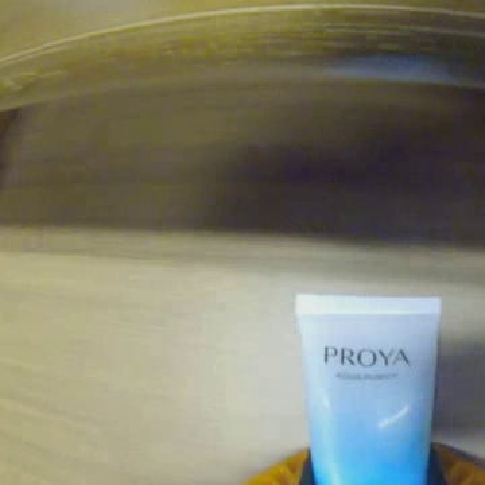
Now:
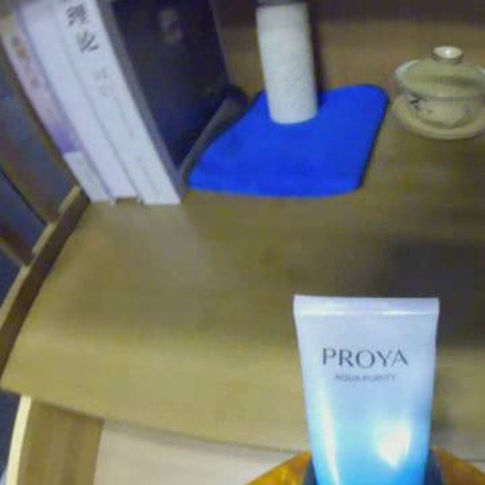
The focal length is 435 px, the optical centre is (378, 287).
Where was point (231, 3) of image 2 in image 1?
out of view
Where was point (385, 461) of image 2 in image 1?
moved
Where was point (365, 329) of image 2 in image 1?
moved
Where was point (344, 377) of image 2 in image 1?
moved
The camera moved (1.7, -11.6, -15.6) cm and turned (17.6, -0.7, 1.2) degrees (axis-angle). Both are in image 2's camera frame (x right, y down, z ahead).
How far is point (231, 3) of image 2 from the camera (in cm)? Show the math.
Match in image 1: out of view, so can't triangulate
Depth by eye ≈ 28.4 cm
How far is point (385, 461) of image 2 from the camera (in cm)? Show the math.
Match in image 1: it moved, so can't triangulate
Depth by eye ≈ 12.2 cm
